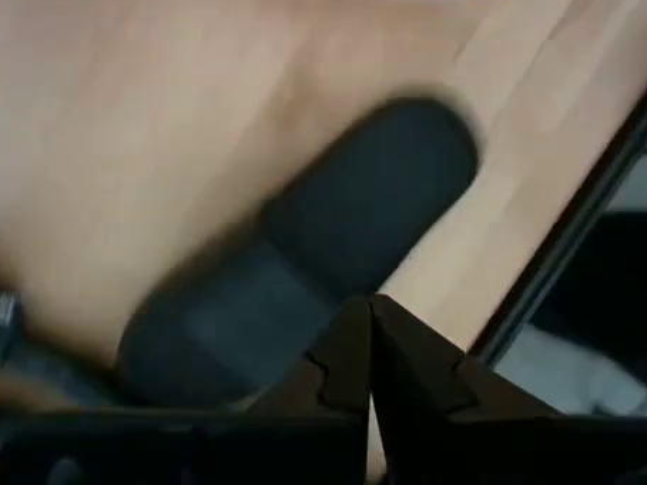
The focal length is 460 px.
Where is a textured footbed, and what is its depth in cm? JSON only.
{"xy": [223, 330], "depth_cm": 25.7}
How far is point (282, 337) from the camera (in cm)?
25.5
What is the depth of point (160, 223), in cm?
29.6
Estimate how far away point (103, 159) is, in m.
0.280
